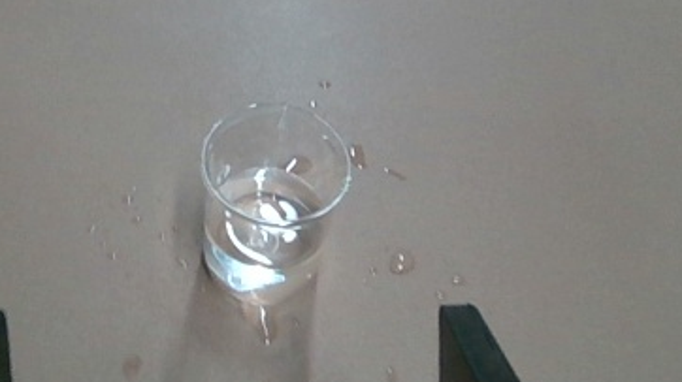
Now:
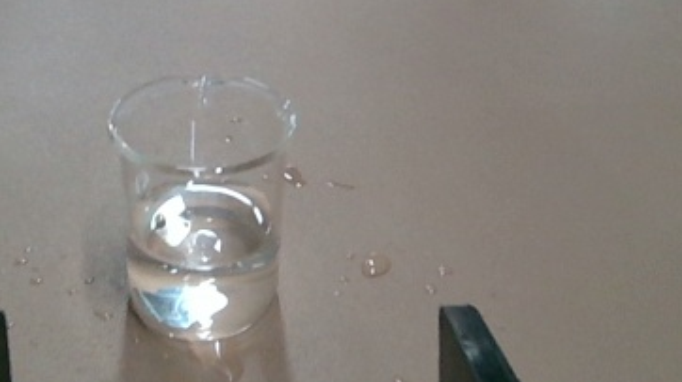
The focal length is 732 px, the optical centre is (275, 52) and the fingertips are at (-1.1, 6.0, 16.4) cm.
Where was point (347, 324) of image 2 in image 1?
[367, 311]
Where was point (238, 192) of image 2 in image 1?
[294, 204]
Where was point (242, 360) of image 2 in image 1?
[277, 325]
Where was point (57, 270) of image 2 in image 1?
[153, 212]
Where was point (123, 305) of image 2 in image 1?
[197, 257]
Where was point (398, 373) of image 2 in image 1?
[394, 362]
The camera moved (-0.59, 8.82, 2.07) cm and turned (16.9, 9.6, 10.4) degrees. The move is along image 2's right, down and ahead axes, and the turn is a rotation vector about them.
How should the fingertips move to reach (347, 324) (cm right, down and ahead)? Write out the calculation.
Same point in image 1: (367, 311)
Lens distortion: small
With the camera's turn undone = (367, 311) rotated by (-16.9, -9.6, -10.4) degrees = (322, 570)
Disparity in y = 570 - 324 = 246 px
Pixels from centre = 570 - 52 = 518 px
Depth = (focal length * move down - pixels from centre * move ahead) / disparity = (732 * 8.82 - 518 * 2.07) / 246 = (6456.24 - 1072.26) / 246 = 5383.98 / 246 = 21.9 cm
Right of the camera = (x - centre x) * depth / focal length = (347 - 275) * 21.9 / 732 = 2.2 cm
Down from the camera = (y - centre y) * depth / focal length = (324 - 52) * 21.9 / 732 = 8.1 cm
Offset = (right, down, depth) - fingertips = (2.2, 8.1, 21.9) - (-1.1, 6.0, 16.4) = (3.3, 2.1, 5.5) cm
Between the fingers? no
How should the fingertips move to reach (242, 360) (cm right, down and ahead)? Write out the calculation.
Same point in image 1: (277, 325)
Lens distortion: small
With the camera's turn undone = (277, 325) rotated by (-16.9, -9.6, -10.4) degrees = (224, 620)
Disparity in y = 620 - 360 = 260 px
Pixels from centre = 620 - 52 = 568 px
Depth = (focal length * move down - pixels from centre * move ahead) / disparity = (732 * 8.82 - 568 * 2.07) / 260 = (6456.24 - 1175.76) / 260 = 5280.48 / 260 = 20.3 cm
Right of the camera = (x - centre x) * depth / focal length = (242 - 275) * 20.3 / 732 = -0.9 cm
Down from the camera = (y - centre y) * depth / focal length = (360 - 52) * 20.3 / 732 = 8.5 cm
Offset = (right, down, depth) - fingertips = (-0.9, 8.5, 20.3) - (-1.1, 6.0, 16.4) = (0.2, 2.5, 3.9) cm
Between the fingers? no
